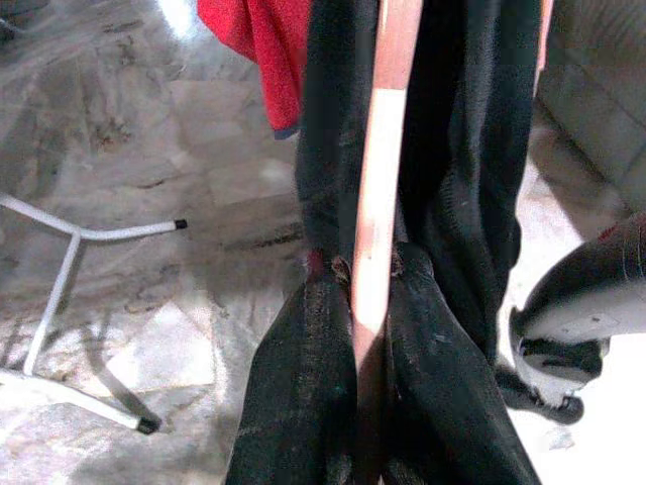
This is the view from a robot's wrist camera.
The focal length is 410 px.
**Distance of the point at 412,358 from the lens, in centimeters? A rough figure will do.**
I'd estimate 6 cm.

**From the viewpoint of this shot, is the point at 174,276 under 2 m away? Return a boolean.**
True

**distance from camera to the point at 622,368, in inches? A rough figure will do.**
Close to 29 in.

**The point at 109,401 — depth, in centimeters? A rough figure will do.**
The point at 109,401 sits about 82 cm away.

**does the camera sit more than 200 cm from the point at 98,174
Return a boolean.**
False

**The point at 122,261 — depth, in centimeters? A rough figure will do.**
Roughly 100 cm from the viewpoint.

